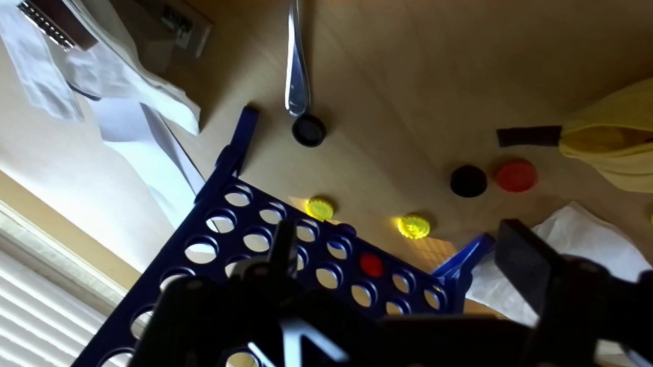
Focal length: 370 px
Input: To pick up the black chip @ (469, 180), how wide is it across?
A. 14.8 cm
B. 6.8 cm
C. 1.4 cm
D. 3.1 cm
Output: D
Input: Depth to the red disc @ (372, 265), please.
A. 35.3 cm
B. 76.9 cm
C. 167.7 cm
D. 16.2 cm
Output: A
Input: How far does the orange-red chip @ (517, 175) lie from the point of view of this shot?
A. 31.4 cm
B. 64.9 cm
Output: A
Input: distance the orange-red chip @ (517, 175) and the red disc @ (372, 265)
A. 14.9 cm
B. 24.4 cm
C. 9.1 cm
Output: A
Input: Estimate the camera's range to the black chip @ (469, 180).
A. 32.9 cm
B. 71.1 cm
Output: A
